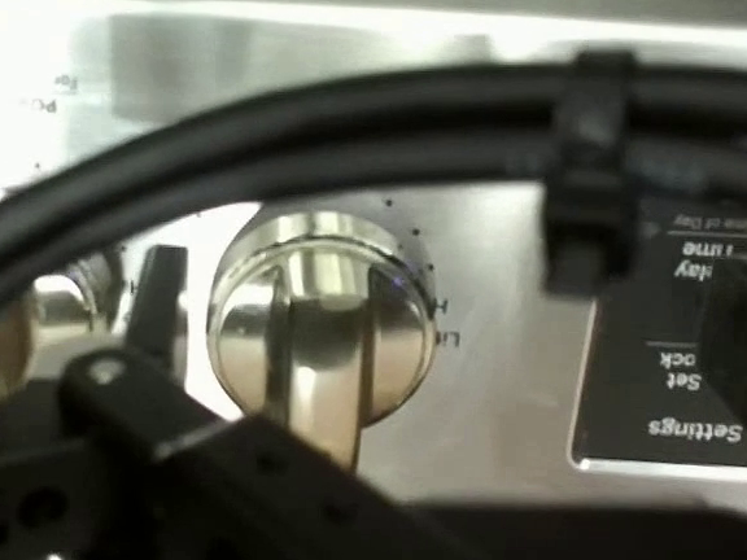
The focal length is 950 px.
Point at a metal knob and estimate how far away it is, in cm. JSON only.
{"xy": [323, 329], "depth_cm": 19.1}
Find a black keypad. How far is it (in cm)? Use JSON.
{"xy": [641, 394], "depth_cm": 22.5}
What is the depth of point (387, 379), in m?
0.203
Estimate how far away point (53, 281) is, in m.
0.201
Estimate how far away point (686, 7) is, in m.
0.200
